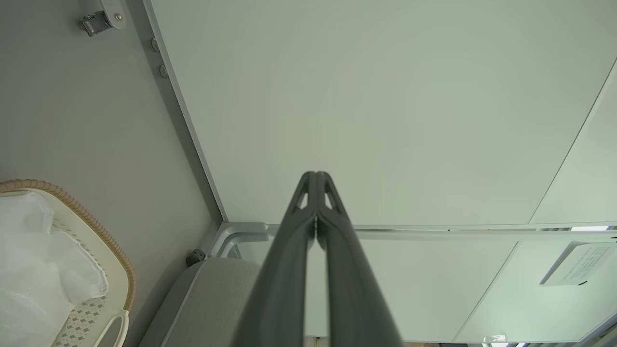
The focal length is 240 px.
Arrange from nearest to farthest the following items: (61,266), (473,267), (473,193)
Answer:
(61,266) < (473,193) < (473,267)

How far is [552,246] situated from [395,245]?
588mm

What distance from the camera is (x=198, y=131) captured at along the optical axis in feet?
2.356

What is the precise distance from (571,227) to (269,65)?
1165 millimetres

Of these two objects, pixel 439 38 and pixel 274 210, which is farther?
pixel 274 210

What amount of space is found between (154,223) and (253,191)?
313 millimetres

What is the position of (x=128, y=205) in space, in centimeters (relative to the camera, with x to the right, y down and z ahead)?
(-45.0, 10.0, 56.9)

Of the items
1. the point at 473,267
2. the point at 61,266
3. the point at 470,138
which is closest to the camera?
the point at 61,266

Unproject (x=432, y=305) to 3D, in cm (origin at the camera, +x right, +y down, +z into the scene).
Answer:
(61.3, 70.3, 115.3)

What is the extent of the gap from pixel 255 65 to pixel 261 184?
391 millimetres

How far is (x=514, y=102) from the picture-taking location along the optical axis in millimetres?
580

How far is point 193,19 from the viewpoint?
21.61 inches

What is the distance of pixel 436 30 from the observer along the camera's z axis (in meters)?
0.513

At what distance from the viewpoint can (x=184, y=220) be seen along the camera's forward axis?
2.580 ft

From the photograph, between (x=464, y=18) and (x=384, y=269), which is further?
(x=384, y=269)

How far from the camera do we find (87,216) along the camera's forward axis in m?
0.332

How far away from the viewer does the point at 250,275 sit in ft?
2.179

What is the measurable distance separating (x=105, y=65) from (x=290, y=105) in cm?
43.7

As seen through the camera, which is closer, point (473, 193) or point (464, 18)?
point (464, 18)

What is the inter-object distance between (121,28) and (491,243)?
129.4 cm

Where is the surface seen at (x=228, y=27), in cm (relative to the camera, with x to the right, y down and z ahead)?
(-19.4, -33.0, 55.5)

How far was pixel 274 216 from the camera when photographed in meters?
0.908

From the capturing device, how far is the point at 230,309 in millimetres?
581
